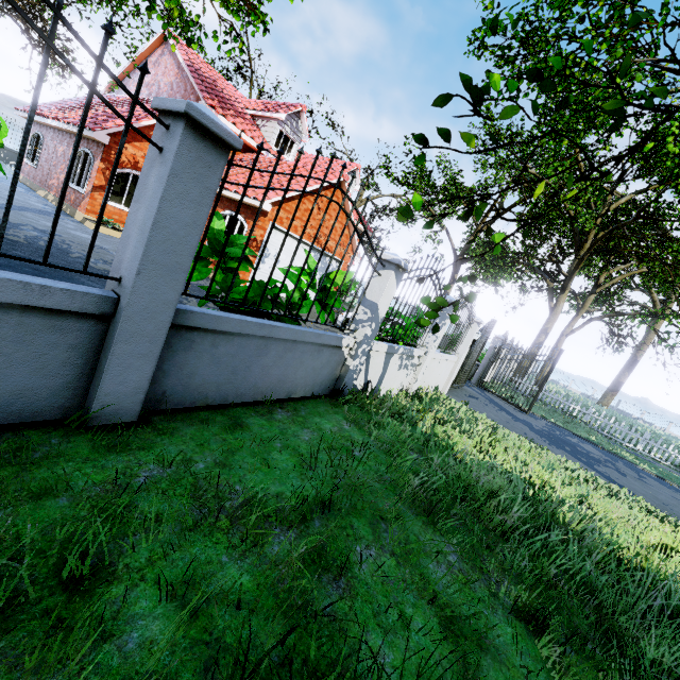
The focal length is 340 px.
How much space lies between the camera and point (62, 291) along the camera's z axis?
2.05 m

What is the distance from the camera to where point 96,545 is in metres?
1.57

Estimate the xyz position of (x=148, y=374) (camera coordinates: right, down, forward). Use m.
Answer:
(-1.47, 0.27, 2.61)

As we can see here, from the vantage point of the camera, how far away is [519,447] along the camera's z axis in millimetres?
6801

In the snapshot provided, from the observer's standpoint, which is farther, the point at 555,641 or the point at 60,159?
the point at 60,159

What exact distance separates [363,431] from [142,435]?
2610 millimetres

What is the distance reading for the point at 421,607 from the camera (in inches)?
83.8

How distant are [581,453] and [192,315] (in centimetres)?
1275

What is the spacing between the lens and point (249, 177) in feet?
8.97

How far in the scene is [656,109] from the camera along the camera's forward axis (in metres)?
1.24

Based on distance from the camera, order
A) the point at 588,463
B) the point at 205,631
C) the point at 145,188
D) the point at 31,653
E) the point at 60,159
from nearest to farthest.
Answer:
the point at 31,653
the point at 205,631
the point at 145,188
the point at 588,463
the point at 60,159

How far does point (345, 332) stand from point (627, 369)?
43960mm

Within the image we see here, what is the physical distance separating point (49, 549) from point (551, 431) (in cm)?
1445

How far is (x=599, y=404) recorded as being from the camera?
113 ft

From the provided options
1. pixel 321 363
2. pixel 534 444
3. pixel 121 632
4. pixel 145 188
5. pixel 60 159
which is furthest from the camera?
pixel 60 159

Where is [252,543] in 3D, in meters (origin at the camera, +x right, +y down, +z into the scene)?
(-0.53, 1.23, 2.06)

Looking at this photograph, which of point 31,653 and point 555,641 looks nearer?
point 31,653

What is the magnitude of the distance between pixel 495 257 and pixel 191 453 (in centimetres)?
2203

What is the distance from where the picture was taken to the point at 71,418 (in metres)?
2.37

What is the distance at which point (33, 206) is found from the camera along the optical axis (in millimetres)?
12078

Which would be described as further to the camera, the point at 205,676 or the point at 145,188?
the point at 145,188

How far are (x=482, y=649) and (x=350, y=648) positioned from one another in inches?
29.7

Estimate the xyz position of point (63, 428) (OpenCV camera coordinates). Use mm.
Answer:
(-1871, 600, 2299)
